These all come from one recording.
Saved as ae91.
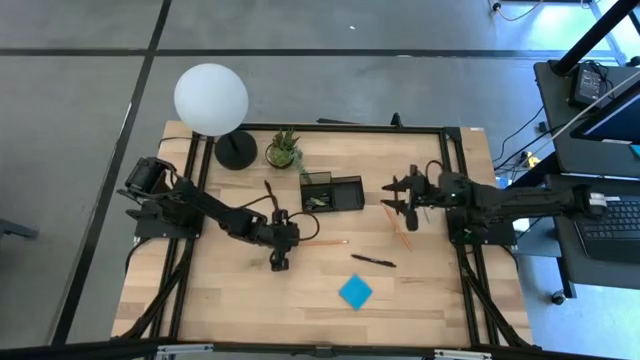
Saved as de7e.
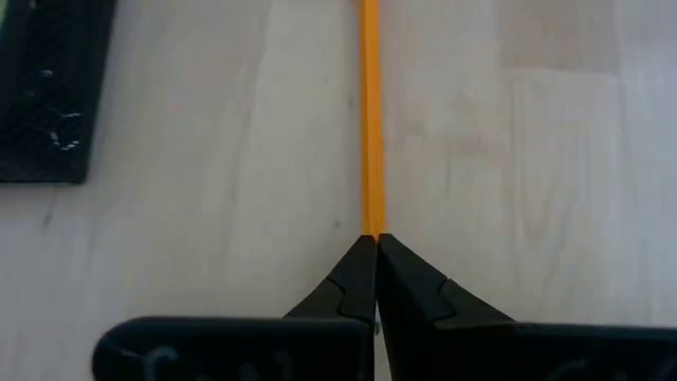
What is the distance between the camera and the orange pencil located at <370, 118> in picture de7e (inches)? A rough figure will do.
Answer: approximately 4 in
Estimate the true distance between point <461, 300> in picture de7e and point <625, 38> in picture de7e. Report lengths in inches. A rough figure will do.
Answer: approximately 4 in
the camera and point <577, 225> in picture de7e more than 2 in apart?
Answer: yep
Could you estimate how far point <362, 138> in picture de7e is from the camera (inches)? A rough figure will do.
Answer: approximately 4 in
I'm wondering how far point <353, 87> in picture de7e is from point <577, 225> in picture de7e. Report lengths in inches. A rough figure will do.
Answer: approximately 3 in
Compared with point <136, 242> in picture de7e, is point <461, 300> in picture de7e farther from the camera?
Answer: nope
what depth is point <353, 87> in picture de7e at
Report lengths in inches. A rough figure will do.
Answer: approximately 4 in
